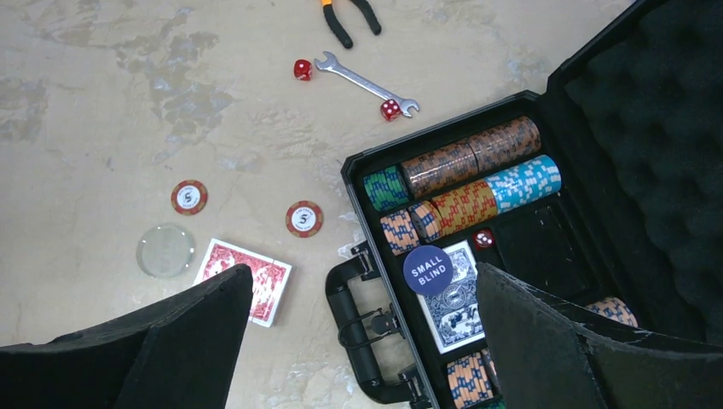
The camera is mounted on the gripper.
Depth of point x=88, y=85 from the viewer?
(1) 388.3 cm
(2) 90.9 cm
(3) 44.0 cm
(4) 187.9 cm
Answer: 3
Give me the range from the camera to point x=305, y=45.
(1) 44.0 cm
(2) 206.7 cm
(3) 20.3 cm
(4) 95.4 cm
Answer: 1
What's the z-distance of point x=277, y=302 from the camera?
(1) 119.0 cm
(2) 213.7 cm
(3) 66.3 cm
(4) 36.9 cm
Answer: 4
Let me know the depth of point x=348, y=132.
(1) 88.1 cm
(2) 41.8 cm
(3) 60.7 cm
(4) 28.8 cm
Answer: 2
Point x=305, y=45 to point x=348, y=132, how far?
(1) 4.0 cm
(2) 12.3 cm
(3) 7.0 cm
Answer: 2
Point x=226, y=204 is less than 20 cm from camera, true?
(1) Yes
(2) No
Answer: 2
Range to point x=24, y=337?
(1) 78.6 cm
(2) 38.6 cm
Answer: 2
